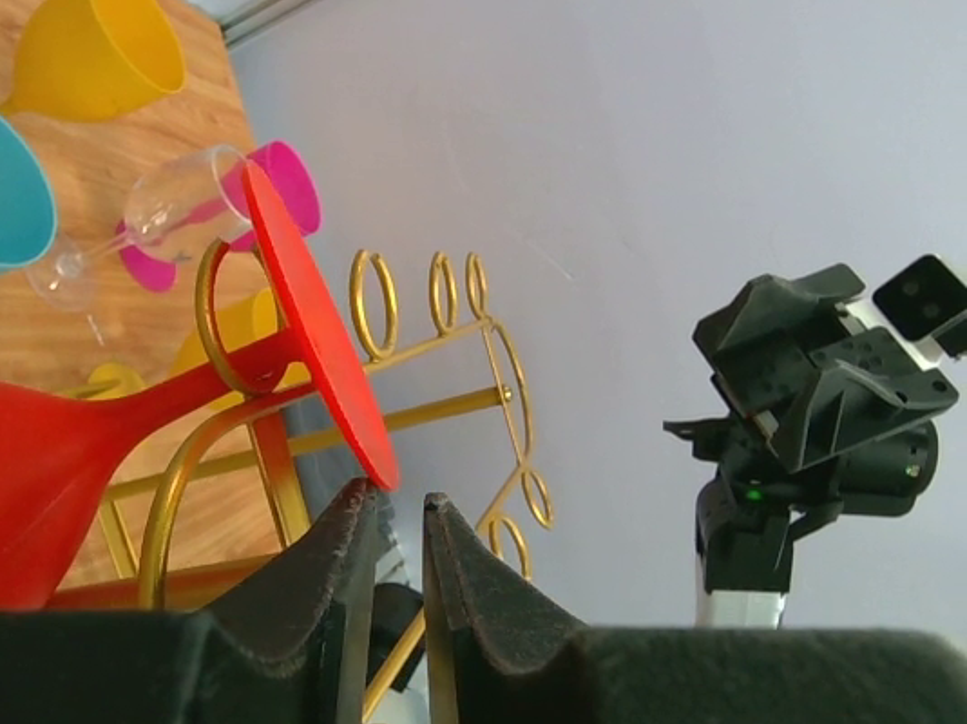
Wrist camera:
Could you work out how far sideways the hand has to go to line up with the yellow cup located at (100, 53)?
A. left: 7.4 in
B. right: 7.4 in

A. left: 7.4 in

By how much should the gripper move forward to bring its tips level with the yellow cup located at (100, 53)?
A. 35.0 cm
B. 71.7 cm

A. 35.0 cm

